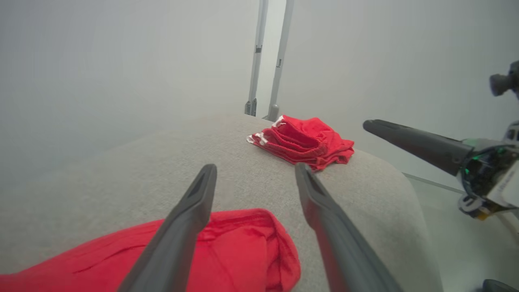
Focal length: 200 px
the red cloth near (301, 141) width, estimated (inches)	6
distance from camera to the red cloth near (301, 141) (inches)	13
